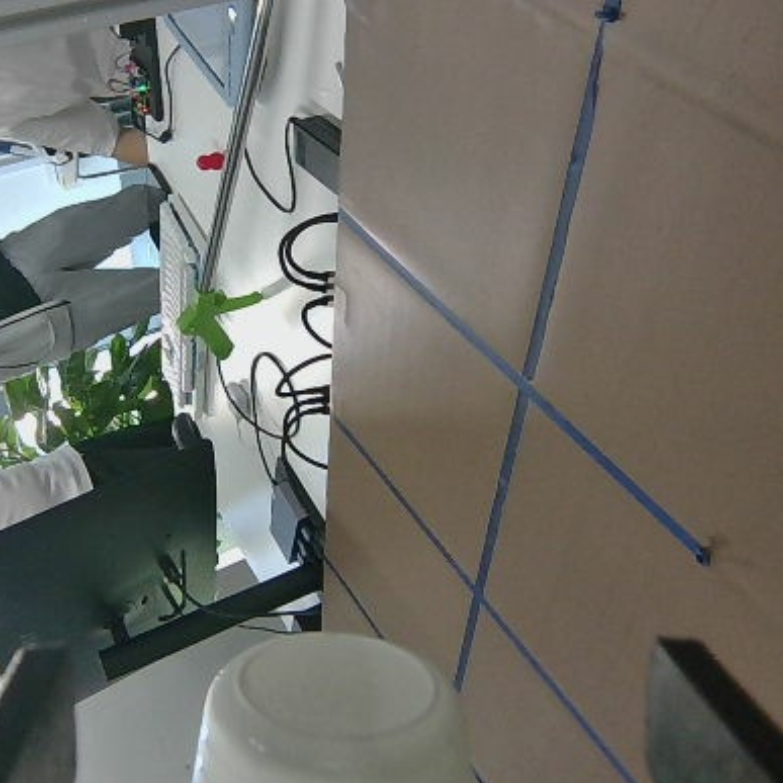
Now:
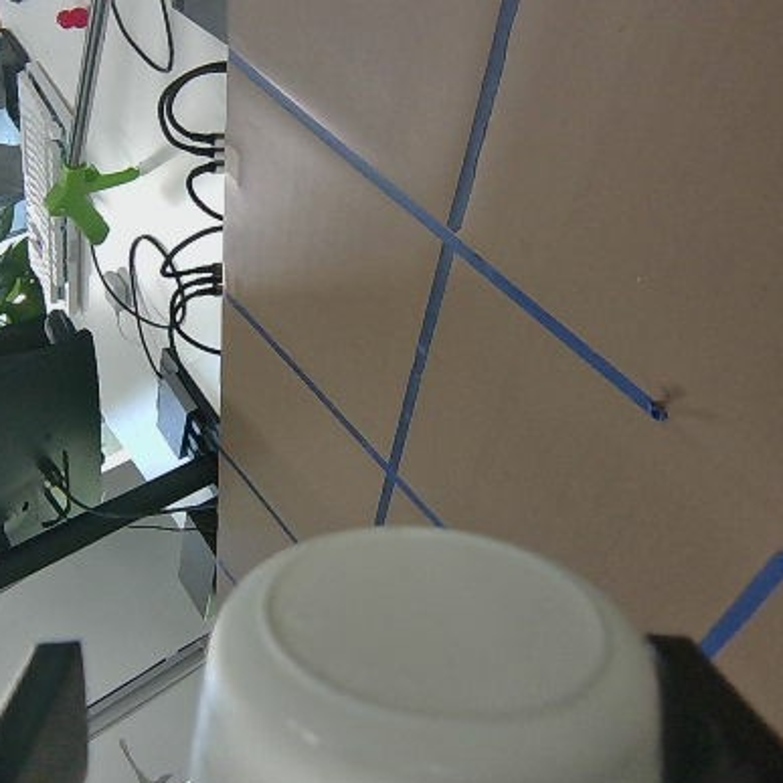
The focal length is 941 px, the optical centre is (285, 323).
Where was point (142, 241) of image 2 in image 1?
[263, 358]
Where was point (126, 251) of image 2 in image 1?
[248, 365]
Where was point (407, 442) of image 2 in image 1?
[492, 565]
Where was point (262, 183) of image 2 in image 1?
[365, 321]
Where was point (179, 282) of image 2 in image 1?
[294, 400]
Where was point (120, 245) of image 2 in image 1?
[243, 359]
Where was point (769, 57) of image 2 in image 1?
[777, 262]
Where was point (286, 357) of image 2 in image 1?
[385, 477]
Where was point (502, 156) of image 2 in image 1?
[567, 320]
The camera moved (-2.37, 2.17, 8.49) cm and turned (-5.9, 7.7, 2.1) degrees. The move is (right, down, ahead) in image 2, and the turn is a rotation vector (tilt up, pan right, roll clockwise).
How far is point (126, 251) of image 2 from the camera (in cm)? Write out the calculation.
Match in image 1: (248, 365)
Lens distortion: small
Corrected for the turn = (248, 365) rotated by (5.9, -7.7, -2.1) degrees = (120, 271)
Parallax in y = 271 − 251 = 20 px
Pixels from centre = 271 − 323 = -52 px
Depth = (focal length × move down − pixels from centre × move ahead) / parallax = (941 × 2.17 − (-52) × 8.49) / 20 = (2041.97 − (-441.48)) / 20 = 2483.45 / 20 = 124.2 cm
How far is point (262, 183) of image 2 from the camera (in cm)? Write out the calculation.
Match in image 1: (365, 321)
Lens distortion: small
Corrected for the turn = (365, 321) rotated by (5.9, -7.7, -2.1) degrees = (236, 223)
Parallax in y = 223 − 183 = 40 px
Pixels from centre = 223 − 323 = -100 px
Depth = (focal length × move down − pixels from centre × move ahead) / parallax = (941 × 2.17 − (-100) × 8.49) / 40 = (2041.97 − (-849)) / 40 = 2890.97 / 40 = 72.3 cm
